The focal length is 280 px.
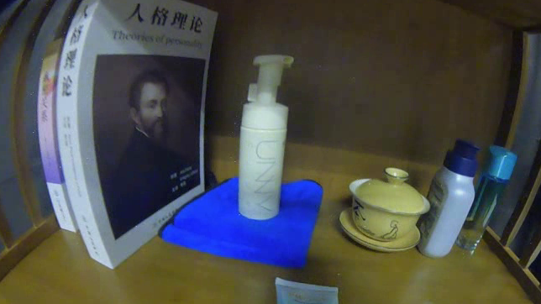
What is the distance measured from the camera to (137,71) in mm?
196

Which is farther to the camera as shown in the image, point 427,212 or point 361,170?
point 361,170

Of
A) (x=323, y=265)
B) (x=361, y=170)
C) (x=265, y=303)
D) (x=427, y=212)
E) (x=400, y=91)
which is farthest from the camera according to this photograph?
(x=361, y=170)

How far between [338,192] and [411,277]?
174 millimetres

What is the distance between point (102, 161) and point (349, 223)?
0.232 meters

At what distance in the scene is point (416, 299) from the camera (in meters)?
0.164

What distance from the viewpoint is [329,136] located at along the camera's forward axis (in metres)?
0.339

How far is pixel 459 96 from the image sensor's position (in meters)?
0.292

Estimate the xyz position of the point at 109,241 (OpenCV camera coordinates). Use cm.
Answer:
(-13.6, 7.2, 18.8)

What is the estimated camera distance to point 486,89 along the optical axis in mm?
279

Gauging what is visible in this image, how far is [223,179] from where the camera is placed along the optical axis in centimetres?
37.2

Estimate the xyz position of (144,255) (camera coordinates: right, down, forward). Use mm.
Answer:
(-116, 96, 212)

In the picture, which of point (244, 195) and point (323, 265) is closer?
point (323, 265)

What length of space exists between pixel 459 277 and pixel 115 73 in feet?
1.164

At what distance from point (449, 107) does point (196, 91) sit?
0.300 m

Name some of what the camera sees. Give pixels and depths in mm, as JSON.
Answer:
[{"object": "folded blue cloth", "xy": [243, 228], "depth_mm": 231}, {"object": "white pump bottle", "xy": [263, 144], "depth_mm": 245}, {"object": "teal bottle", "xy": [488, 195], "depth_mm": 226}, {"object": "saucer", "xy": [380, 246], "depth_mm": 220}]

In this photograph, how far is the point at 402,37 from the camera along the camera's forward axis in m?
0.289

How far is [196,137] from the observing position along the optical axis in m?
0.299
